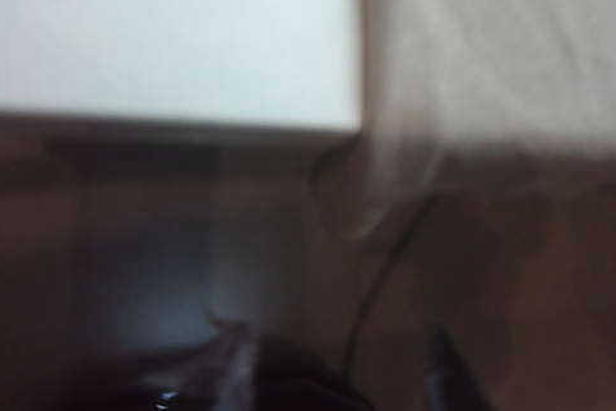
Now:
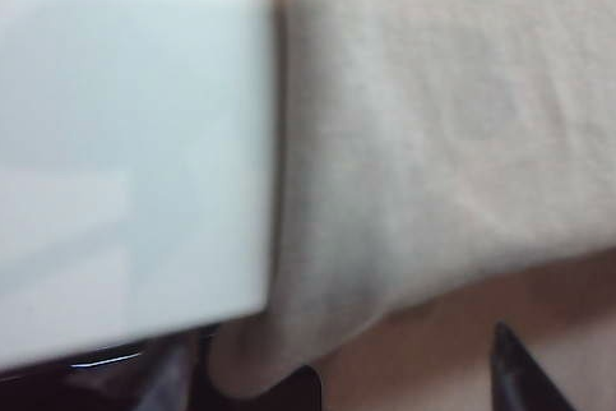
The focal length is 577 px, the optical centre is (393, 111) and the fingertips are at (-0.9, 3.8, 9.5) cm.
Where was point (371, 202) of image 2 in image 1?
[426, 68]
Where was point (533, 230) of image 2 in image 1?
[554, 122]
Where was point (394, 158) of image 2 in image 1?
[441, 44]
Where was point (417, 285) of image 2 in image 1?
[464, 136]
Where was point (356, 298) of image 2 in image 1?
[421, 132]
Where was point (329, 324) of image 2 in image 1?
[404, 152]
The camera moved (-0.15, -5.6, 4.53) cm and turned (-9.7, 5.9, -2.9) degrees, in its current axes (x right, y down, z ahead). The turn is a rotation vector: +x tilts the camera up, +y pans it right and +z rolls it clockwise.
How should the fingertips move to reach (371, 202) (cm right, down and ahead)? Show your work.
In image 1: (426, 68)
Lens distortion: small
With the camera's turn undone = (426, 68) rotated by (9.7, -5.9, 2.9) degrees = (371, -32)
Parallax in y = -32 - 202 = -234 px
Pixels from centre = -32 - 111 = -143 px
Depth = (focal length * move down - pixels from centre * move ahead) / parallax = (577 * (-5.6) - (-143) * 4.53) / (-234) = (-3231.2 - (-647.79)) / (-234) = -2583.41 / (-234) = 11.0 cm
Right of the camera = (x - centre x) * depth / focal length = (371 - 393) * 11.0 / 577 = -0.4 cm
Down from the camera = (y - centre y) * depth / focal length = (202 - 111) * 11.0 / 577 = 1.7 cm
From the fingertips = (right, down, depth) - fingertips = (-0.4, 1.7, 11.0) - (-0.9, 3.8, 9.5) = (0.5, -2.1, 1.5) cm
Between the fingers? no
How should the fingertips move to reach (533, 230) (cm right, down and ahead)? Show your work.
In image 1: (554, 122)
Lens distortion: small
With the camera's turn undone = (554, 122) rotated by (9.7, -5.9, 2.9) degrees = (494, 31)
Parallax in y = 31 - 230 = -199 px
Pixels from centre = 31 - 111 = -80 px
Depth = (focal length * move down - pixels from centre * move ahead) / parallax = (577 * (-5.6) - (-80) * 4.53) / (-199) = (-3231.2 - (-362.4)) / (-199) = -2868.8 / (-199) = 14.4 cm
Right of the camera = (x - centre x) * depth / focal length = (533 - 393) * 14.4 / 577 = 3.5 cm
Down from the camera = (y - centre y) * depth / focal length = (230 - 111) * 14.4 / 577 = 3.0 cm
From the fingertips = (right, down, depth) - fingertips = (3.5, 3.0, 14.4) - (-0.9, 3.8, 9.5) = (4.4, -0.8, 4.9) cm
Between the fingers? no
